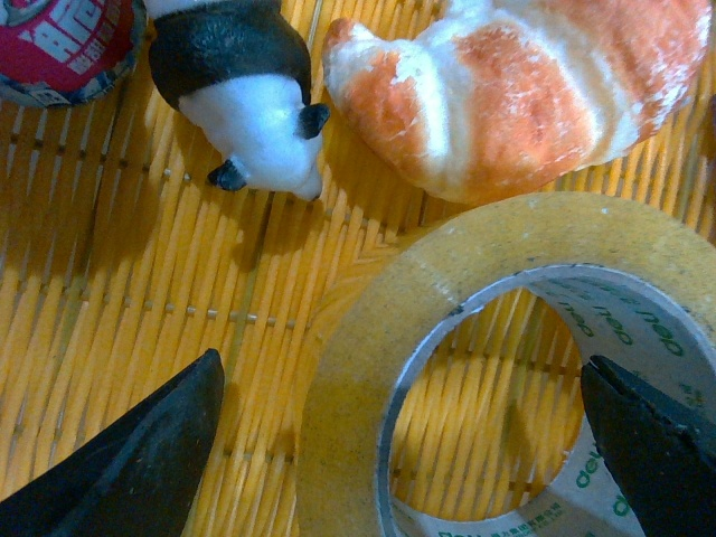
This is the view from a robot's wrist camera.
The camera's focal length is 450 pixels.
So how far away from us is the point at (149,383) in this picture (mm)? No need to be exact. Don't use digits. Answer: one hundred twenty-six millimetres
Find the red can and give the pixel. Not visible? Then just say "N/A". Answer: (62,46)
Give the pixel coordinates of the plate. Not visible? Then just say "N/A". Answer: N/A
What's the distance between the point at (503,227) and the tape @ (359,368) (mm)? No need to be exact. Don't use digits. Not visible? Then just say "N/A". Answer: thirty-nine millimetres
